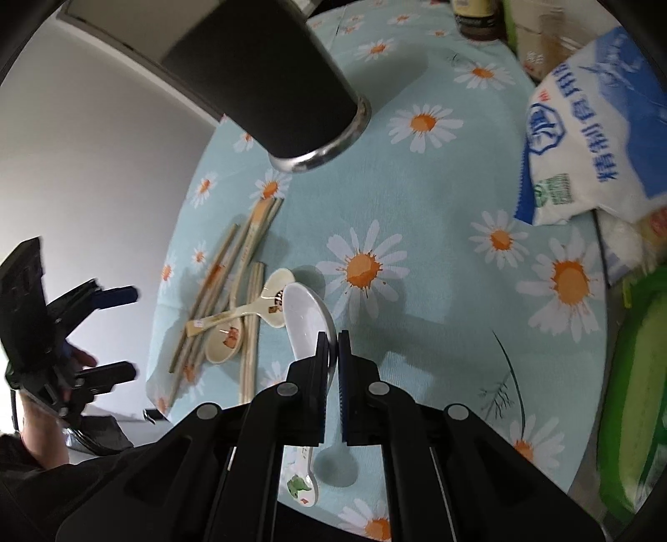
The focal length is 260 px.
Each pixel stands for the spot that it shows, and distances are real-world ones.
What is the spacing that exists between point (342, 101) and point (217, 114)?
1655mm

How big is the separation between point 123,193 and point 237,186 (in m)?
1.24

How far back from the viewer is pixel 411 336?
140 millimetres

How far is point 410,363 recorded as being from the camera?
0.14 meters

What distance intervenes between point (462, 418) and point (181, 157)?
171.3 centimetres

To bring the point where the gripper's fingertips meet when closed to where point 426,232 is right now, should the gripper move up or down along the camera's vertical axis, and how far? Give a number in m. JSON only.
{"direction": "up", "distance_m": 0.064}

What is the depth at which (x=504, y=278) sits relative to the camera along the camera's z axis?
0.12 metres

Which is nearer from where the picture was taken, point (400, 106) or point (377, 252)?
point (377, 252)

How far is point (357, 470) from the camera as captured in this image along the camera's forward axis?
0.13 meters

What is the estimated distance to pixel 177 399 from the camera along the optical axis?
0.23 metres

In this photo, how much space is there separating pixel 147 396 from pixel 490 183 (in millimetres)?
465

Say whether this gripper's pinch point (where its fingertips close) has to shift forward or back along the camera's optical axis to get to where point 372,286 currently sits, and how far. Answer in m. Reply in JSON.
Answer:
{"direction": "forward", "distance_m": 0.031}

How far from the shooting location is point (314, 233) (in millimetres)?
194

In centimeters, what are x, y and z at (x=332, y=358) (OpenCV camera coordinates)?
(0.0, 3.7, 11.3)

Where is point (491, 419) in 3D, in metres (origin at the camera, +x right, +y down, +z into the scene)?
(0.088, 0.078, 0.103)

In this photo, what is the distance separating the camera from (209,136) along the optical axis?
54.98 inches

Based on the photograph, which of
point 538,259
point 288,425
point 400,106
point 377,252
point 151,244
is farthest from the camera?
point 151,244

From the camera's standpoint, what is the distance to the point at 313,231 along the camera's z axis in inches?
7.70

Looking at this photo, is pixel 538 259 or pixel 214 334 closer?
pixel 538 259

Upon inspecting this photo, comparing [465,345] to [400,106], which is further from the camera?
[400,106]

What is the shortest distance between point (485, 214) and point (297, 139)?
0.516ft

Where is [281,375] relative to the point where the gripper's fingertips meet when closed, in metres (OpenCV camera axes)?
(-0.037, 0.036, 0.046)

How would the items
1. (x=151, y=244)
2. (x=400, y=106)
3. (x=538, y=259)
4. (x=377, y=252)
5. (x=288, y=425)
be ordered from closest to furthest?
(x=288, y=425), (x=538, y=259), (x=377, y=252), (x=400, y=106), (x=151, y=244)

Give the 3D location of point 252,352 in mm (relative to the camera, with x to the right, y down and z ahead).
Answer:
(-62, 60, 189)

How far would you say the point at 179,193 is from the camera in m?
1.28

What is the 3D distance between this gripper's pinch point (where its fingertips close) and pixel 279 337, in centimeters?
6.8

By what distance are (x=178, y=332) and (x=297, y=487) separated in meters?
0.22
